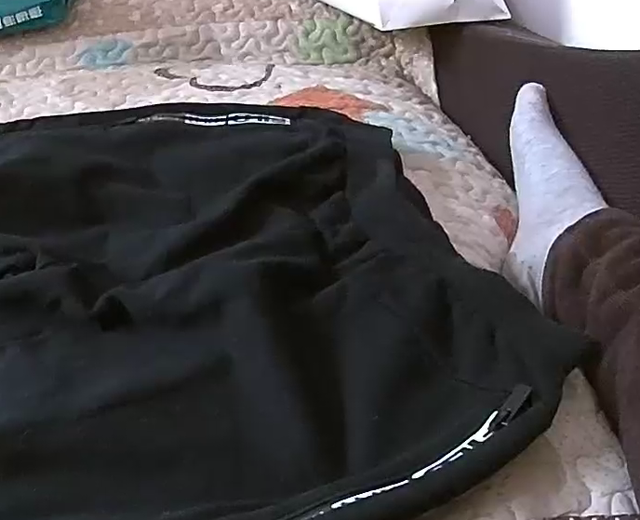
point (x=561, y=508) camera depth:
19.8 centimeters
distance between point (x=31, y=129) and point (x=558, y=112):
40.2 centimeters
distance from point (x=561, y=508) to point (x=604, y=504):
2.5 centimeters
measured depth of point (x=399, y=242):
31.1 centimeters
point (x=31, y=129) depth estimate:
37.6 centimeters
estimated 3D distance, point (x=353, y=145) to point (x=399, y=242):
9.9 centimeters
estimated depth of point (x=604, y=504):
20.3 centimeters
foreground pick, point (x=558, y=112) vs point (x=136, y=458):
point (x=136, y=458)
